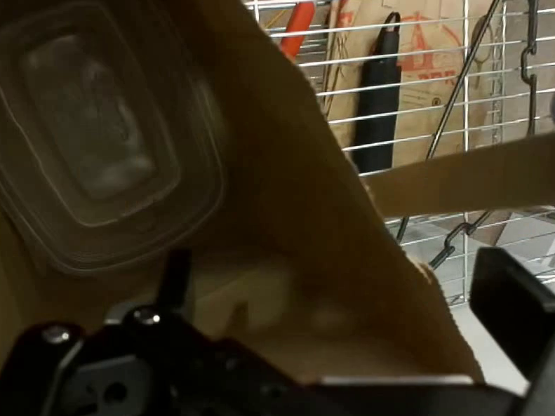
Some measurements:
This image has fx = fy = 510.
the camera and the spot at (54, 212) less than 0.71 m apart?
Yes
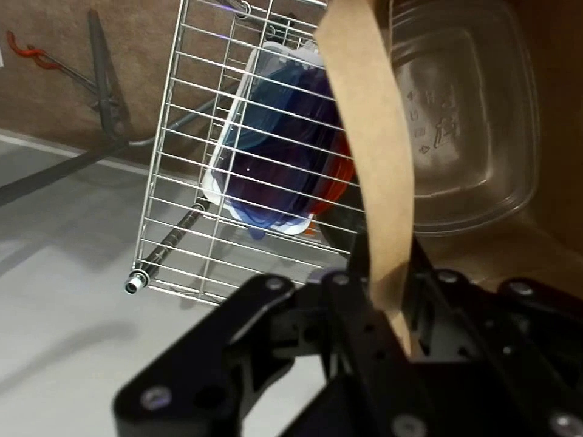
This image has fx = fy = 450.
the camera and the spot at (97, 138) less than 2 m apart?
Yes
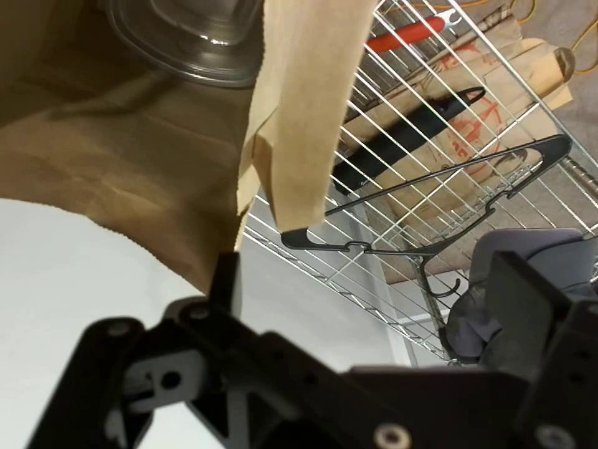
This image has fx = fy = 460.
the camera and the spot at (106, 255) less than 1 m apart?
Yes
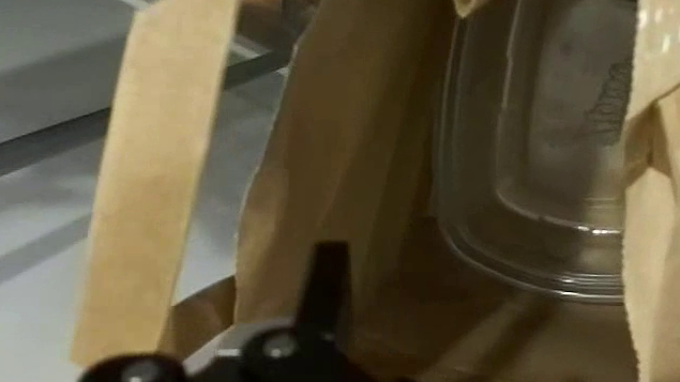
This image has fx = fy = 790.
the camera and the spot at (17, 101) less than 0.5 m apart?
No
